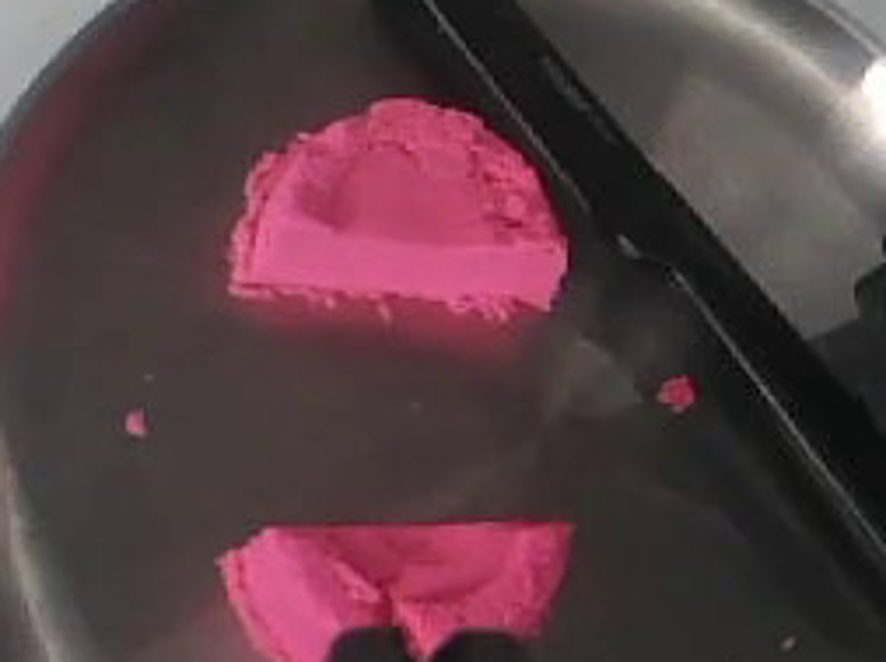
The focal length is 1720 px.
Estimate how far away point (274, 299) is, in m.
0.373
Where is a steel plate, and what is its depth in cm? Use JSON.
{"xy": [78, 313], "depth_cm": 35.8}
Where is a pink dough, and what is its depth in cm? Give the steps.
Pixel: (306, 586)
Edges: (237, 607), (552, 599)
Size in pixels = √((552 - 237)² + (607 - 599)²) = 315 px
True size ≈ 6.3 cm
Depth = focal length · true size / size in pixels = 1720 · 6.3 / 315 = 34.4 cm
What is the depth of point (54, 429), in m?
0.350
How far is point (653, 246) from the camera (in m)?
0.383
